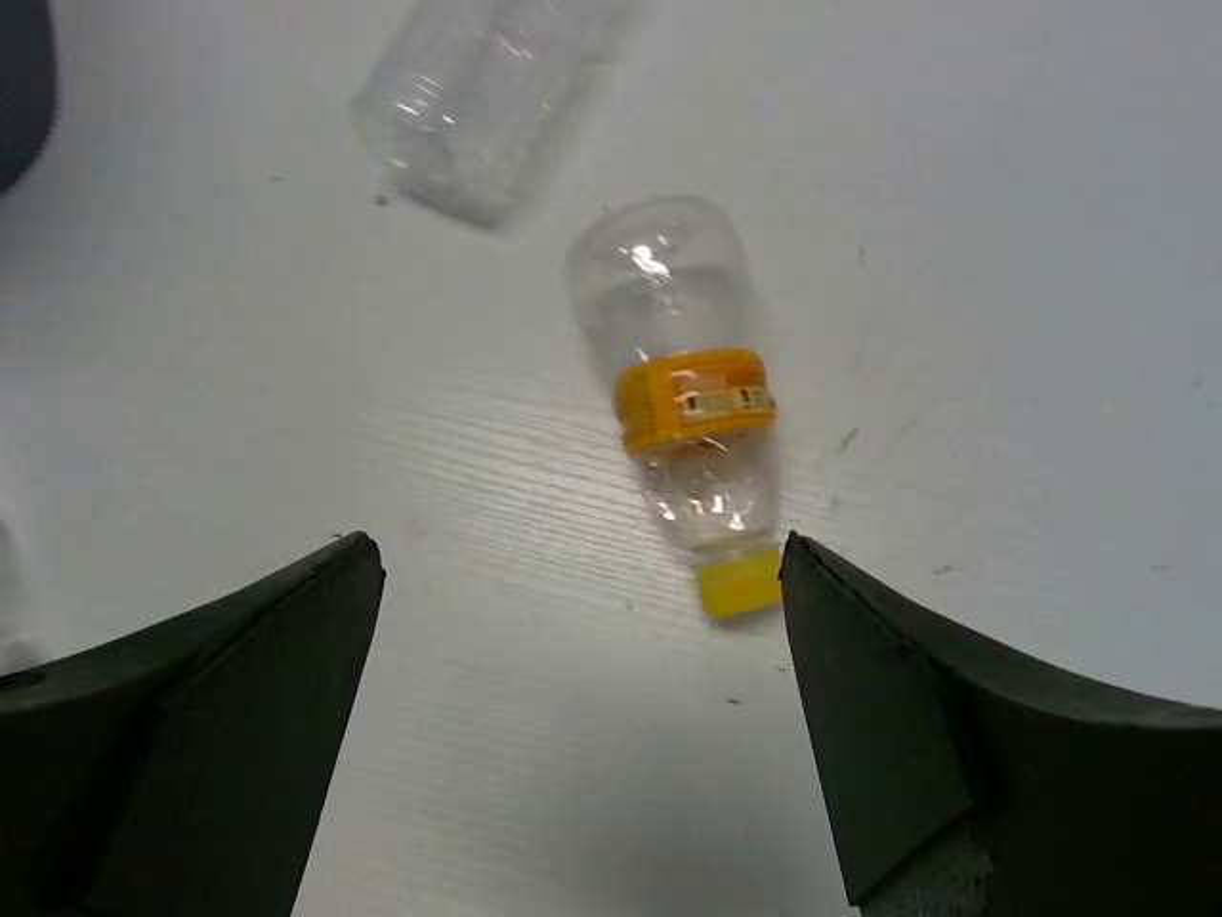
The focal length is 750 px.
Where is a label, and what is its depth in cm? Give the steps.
Pixel: (711, 392)
Edge pixels: (618, 412), (766, 383)
Apparent size = √((766 - 618)² + (412 - 383)²) = 151 px
Physical size ≈ 5.2 cm
Distance = focal length · physical size / apparent size = 750 · 5.2 / 151 = 25.8 cm
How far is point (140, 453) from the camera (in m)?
0.33
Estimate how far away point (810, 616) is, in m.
0.13
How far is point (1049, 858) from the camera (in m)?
0.06
